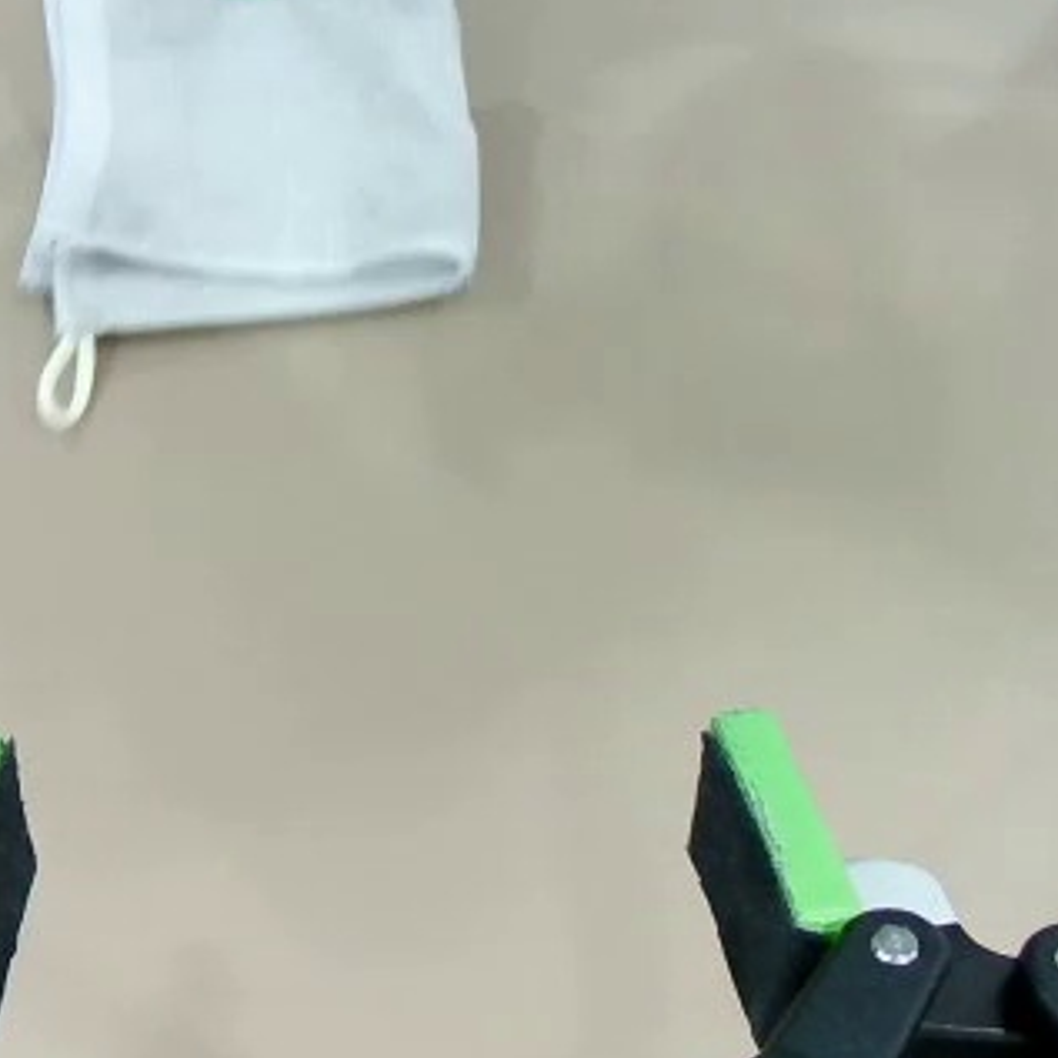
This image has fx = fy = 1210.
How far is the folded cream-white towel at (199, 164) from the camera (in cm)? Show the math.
Actual size ≈ 17.1 cm
Endpoints: (45, 185), (475, 128)
Size in pixels = √((475 − 45)² + (185 − 128)²) = 434 px
Distance from the camera = focal length × actual size ÷ size in pixels = 1210 × 17.1 ÷ 434 = 47.7 cm
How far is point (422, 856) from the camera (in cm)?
33.5
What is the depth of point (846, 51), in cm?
53.3
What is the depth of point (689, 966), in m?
0.310
